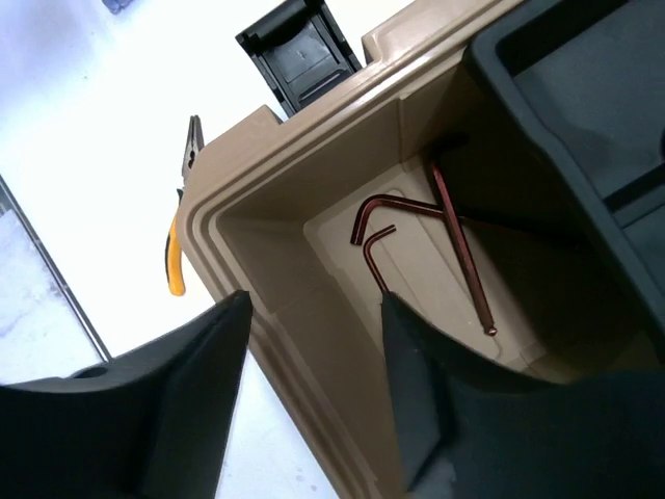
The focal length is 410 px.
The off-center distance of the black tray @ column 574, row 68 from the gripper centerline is 128 millimeters right.
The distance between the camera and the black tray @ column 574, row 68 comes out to 204 millimeters.
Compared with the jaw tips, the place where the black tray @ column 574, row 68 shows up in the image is higher.
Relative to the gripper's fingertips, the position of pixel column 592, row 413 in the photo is lower.
